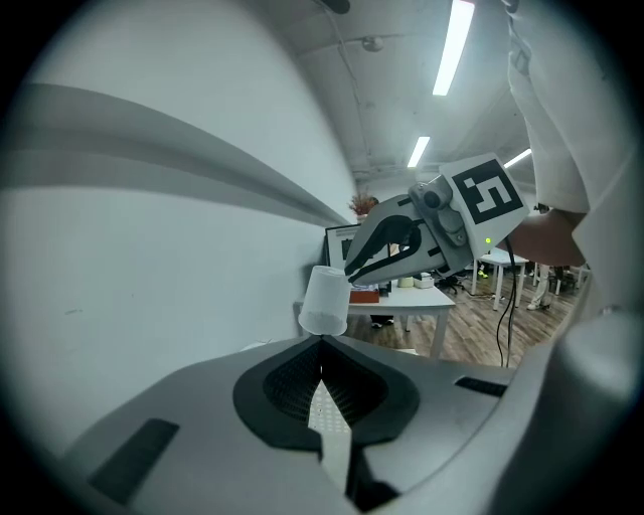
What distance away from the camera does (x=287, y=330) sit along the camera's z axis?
0.913m

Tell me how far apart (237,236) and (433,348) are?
130.8 cm

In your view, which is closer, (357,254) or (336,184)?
(357,254)

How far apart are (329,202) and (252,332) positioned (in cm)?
123.8

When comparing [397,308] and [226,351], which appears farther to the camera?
[397,308]

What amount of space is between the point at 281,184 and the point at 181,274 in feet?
2.159

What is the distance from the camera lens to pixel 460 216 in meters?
0.117

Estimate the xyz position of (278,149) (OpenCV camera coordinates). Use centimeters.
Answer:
(-22.1, -54.3, 64.1)

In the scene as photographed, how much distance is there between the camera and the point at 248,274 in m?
0.661

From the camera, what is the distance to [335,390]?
84 millimetres

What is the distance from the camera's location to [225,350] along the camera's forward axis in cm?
49.7

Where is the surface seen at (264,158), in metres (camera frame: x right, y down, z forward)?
(-0.248, -0.426, 0.551)

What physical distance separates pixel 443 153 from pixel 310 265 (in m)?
3.875

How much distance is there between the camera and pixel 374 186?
382.3cm

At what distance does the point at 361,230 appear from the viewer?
17.5 cm

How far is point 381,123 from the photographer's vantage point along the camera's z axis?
1970 mm

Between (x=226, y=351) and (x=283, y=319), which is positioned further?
(x=283, y=319)

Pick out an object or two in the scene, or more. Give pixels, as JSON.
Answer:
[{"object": "white cup", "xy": [325, 299]}]
